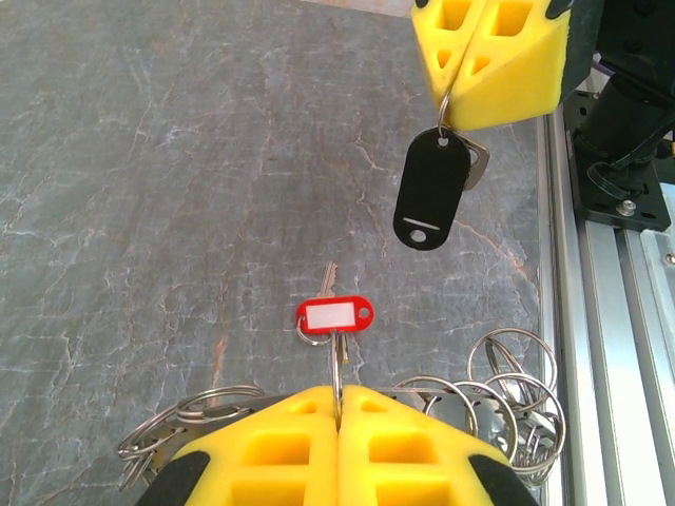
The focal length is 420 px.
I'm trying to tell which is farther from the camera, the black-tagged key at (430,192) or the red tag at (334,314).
Probably the red tag.
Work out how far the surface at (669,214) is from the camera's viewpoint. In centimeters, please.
Estimated at 34.7 cm.
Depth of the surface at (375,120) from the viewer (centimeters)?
About 41.4 cm from the camera.
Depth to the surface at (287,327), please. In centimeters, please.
Somewhere near 26.3 cm.
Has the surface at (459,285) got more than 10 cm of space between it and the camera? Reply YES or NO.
YES
